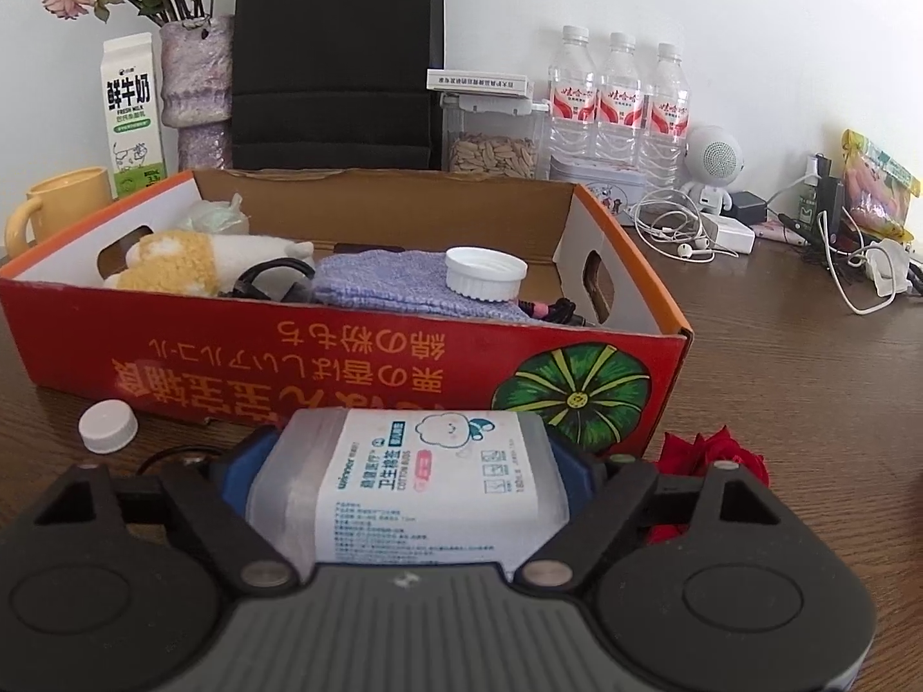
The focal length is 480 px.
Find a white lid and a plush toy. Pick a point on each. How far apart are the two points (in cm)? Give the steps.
White lid: at (484, 274), depth ≈ 22.1 cm
Plush toy: at (183, 261), depth ≈ 24.4 cm
Gap across the image ≈ 16.1 cm
Depth gap = 24.4 - 22.1 = 2.3 cm
Distance = √(gap across the image² + depth gap²) = √(16.1² + 2.3²) = 16.3 cm
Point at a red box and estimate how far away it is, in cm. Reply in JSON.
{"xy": [215, 358], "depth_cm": 17.8}
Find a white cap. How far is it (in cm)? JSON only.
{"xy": [109, 427], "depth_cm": 18.5}
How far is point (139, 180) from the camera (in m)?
0.547
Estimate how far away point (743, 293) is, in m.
0.352
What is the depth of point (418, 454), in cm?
11.8
